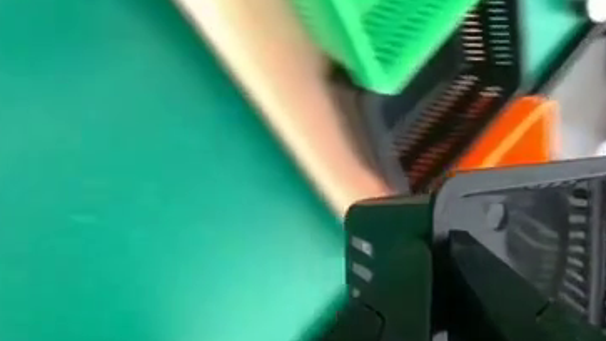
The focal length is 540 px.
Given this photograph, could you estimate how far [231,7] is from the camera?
0.979 feet

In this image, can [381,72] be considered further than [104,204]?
No

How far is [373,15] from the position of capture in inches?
12.77

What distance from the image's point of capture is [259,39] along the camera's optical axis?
12.48 inches

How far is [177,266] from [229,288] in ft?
0.18

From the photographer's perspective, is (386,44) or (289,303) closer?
(386,44)

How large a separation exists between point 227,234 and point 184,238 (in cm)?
3.6

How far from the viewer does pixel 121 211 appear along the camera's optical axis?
0.35m

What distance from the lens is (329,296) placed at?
52.9cm

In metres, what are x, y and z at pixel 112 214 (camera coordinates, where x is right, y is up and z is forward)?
(-0.116, -0.027, 0.353)

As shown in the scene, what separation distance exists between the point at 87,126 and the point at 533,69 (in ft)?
1.66

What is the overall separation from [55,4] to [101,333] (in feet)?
0.69

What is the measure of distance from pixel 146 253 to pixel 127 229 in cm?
2.4

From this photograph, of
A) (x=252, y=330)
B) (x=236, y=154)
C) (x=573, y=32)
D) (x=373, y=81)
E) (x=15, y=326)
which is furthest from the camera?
(x=573, y=32)

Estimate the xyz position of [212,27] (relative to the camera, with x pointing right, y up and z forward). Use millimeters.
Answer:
(-47, 76, 298)

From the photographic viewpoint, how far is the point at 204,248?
0.41 metres

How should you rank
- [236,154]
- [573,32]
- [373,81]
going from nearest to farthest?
[373,81] < [236,154] < [573,32]

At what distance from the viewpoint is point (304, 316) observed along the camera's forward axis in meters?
0.52

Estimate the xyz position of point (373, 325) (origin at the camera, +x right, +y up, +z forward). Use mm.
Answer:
(9, -19, 66)

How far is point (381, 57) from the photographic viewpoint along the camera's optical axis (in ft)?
0.98

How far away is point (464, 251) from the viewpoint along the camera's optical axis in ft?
0.30

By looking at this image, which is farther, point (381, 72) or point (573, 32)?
point (573, 32)

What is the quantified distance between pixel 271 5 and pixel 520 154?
278 millimetres
